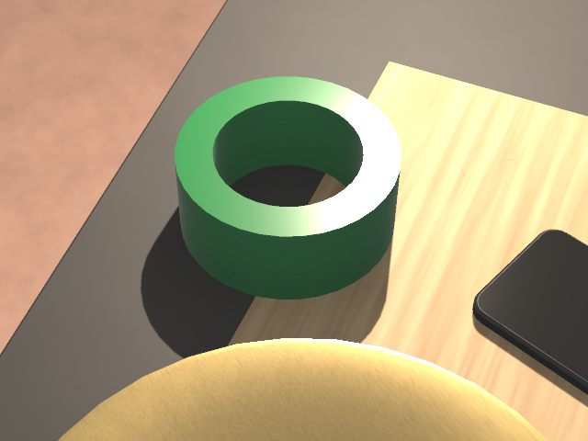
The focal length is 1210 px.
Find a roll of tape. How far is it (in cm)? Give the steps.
Position in the image: (288, 235)
Opposite edges: (177, 187), (398, 187)
Size in the image = 398 − 177 = 221 px
Physical size ≈ 10.9 cm
Distance from the camera = focal length × physical size ÷ size in the image = 1210 × 10.9 ÷ 221 = 59.7 cm
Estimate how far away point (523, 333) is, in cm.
58.2
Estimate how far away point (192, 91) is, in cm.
71.0
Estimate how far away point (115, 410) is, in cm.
54.4
